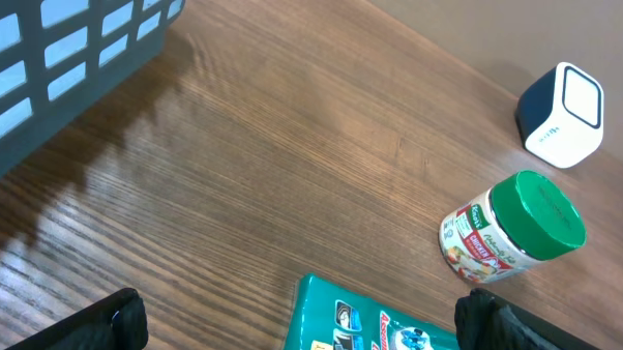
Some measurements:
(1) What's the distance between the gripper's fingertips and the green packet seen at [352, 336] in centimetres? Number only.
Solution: 11.6
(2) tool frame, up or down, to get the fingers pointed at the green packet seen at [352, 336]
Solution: down
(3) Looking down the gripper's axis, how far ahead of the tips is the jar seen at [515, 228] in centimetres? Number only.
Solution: 12.7
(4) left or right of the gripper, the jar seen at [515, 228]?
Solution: right
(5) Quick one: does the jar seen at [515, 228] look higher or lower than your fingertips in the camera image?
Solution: higher
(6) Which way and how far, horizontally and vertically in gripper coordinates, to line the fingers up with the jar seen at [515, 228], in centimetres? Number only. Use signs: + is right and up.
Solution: (14.8, -5.6)
